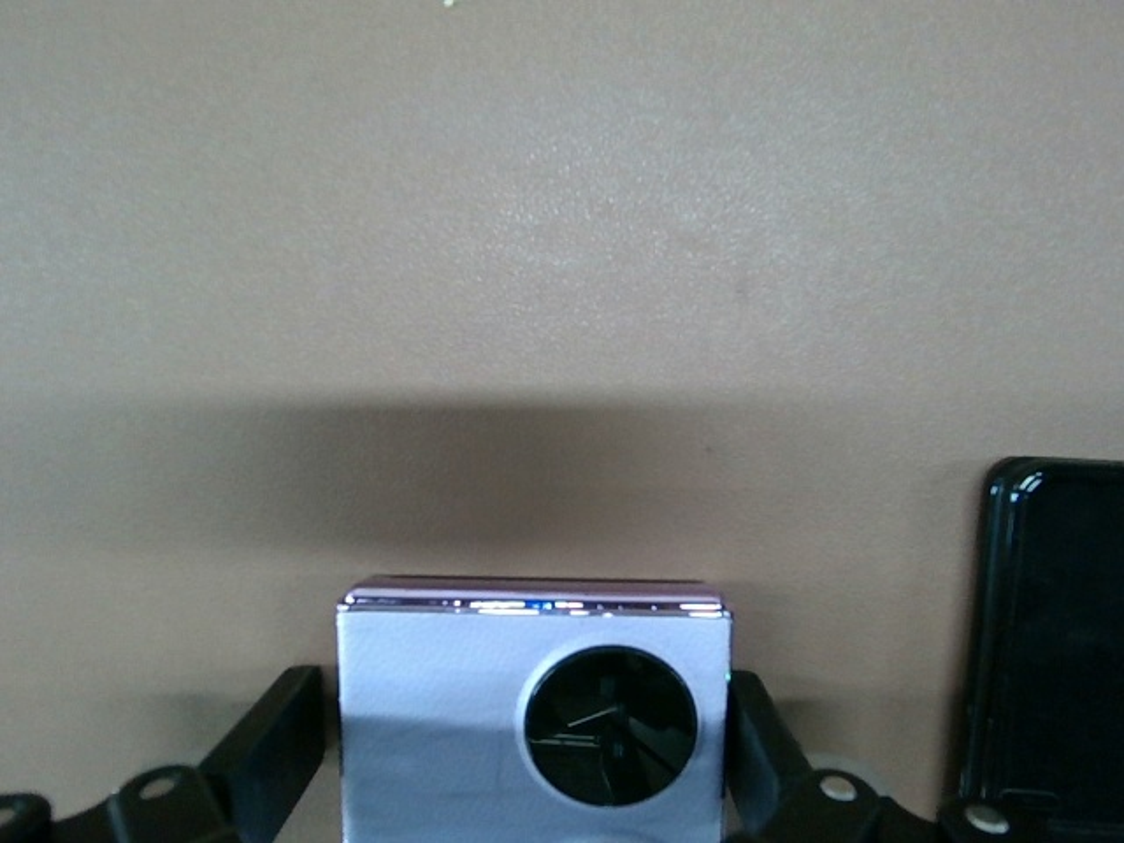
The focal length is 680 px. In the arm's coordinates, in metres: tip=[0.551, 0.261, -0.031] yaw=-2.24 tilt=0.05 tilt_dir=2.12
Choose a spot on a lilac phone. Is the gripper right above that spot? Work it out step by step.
Lilac phone: pixel (438, 703)
Spot straight below the gripper: (524, 686)
Error right in the picture ≈ -0.013 m
Error up in the picture ≈ 0.016 m (measured in the arm's xy plane; from this camera angle, the point appears below the landing spot)
Picture right, in the arm's axes = (cos(yaw), sin(yaw)) = (cos(-2.24), sin(-2.24)) = (-0.620, -0.784)
Picture up, in the arm's axes = (-sin(yaw), cos(yaw)) = (0.784, -0.620)
Move = error right × picture right + error up × picture up = -0.013 × (-0.620, -0.784) + 0.016 × (0.784, -0.620) = (0.021, 0.000) m
Goal = tip + move = (0.551, 0.261) + (0.021, 0.000) = (0.572, 0.261) m
Distance to move = √(0.021² + 0.000²) = 0.021 m
Lined up (within 0.02 m)? 0.021 ≥ 0.02, so no
